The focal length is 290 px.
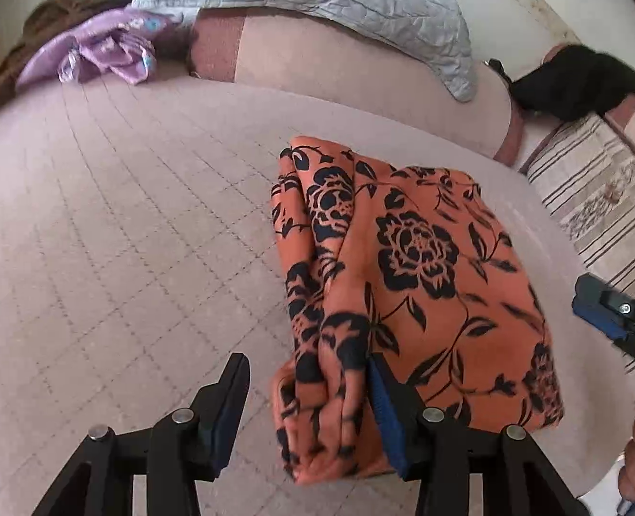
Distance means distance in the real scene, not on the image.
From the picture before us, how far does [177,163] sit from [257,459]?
225 mm

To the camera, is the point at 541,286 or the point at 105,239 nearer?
the point at 105,239

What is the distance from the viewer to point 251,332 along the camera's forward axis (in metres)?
0.151

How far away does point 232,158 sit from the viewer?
244 millimetres

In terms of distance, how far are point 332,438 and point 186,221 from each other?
16.0cm

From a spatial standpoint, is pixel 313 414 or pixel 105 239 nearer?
pixel 313 414

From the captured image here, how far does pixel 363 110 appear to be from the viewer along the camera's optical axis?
0.492m

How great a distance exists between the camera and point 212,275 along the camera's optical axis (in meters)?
0.165

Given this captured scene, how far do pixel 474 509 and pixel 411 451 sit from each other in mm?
144

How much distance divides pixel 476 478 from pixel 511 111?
0.811 m

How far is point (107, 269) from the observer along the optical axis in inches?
5.60

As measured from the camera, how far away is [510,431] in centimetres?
5.9

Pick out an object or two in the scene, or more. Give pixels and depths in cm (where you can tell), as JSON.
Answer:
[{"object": "grey-blue quilted blanket", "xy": [330, 0]}, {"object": "crumpled lilac cloth", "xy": [106, 50]}, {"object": "orange garment", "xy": [406, 290]}, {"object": "pink bolster", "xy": [353, 76], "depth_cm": 52.4}, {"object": "pale pink quilted mattress", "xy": [106, 253], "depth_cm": 14.8}]

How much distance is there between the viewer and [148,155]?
0.215 m

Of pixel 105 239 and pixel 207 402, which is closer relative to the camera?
pixel 207 402

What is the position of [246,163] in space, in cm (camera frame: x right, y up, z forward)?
(-6.2, 8.4, 24.5)

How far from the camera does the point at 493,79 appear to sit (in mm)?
510

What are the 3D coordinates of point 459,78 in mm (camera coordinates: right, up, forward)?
(329, 422, 526)
